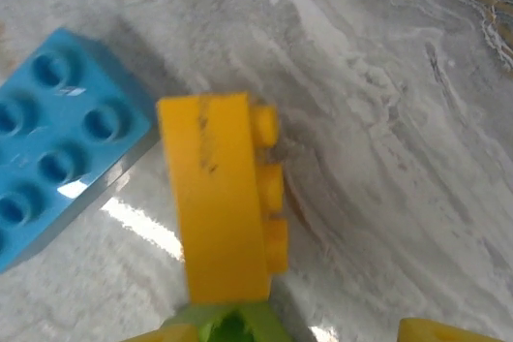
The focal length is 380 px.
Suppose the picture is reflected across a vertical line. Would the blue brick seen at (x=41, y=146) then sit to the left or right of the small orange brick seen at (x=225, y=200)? right
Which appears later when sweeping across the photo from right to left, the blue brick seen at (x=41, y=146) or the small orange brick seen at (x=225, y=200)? the blue brick
